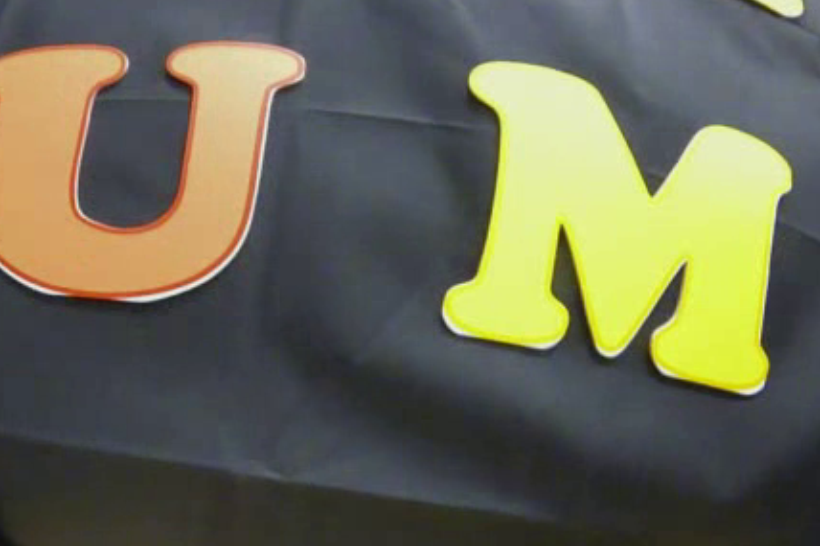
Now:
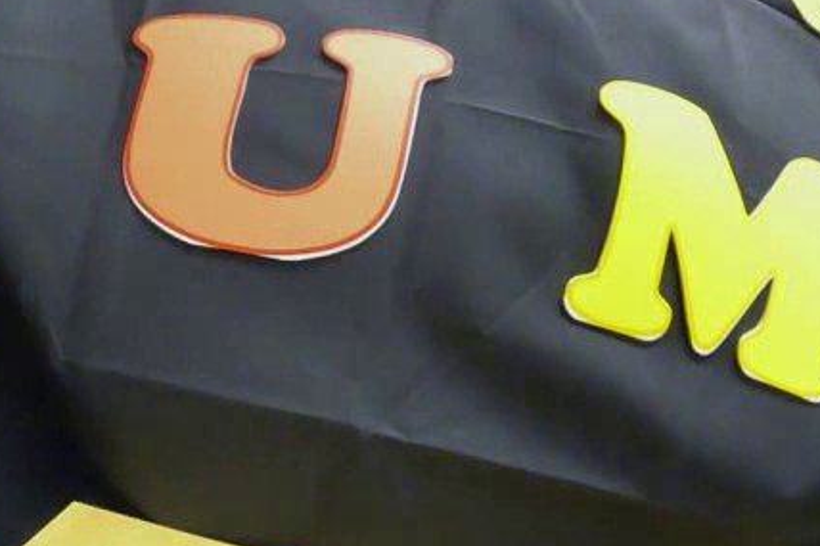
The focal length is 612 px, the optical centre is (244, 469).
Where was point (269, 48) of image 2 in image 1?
[111, 75]
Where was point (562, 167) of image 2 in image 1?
[433, 166]
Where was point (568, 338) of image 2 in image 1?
[452, 354]
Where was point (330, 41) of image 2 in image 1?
[174, 59]
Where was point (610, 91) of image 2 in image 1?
[481, 75]
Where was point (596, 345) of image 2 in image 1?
[485, 359]
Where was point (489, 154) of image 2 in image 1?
[352, 161]
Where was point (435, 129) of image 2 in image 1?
[290, 141]
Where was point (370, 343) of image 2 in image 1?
[236, 381]
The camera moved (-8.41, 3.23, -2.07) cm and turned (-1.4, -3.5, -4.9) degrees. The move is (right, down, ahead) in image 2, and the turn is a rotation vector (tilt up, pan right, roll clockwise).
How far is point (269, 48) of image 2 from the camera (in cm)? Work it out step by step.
Match in image 1: (111, 75)
Lens distortion: too large to triangulate
Estimated depth ≈ 46.3 cm
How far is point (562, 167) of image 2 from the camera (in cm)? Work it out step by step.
Match in image 1: (433, 166)
Lens distortion: too large to triangulate
Estimated depth ≈ 44.0 cm
